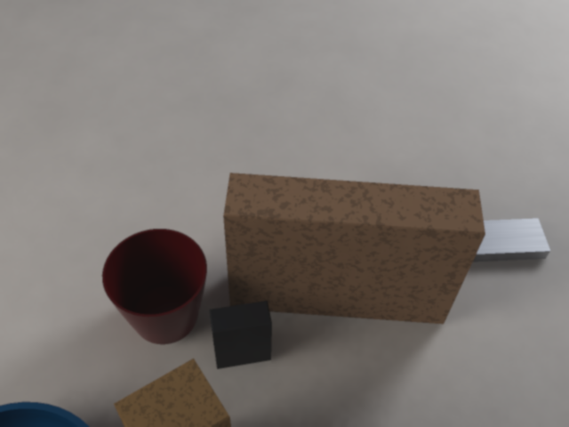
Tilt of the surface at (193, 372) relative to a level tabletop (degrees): 1°
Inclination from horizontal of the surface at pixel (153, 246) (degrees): 80°
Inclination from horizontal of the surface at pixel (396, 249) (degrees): 90°
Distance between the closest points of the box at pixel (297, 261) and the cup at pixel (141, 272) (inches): 0.5 inches
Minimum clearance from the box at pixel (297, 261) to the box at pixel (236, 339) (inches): 0.8 inches
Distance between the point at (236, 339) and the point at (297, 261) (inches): 2.3 inches
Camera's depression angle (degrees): 53°
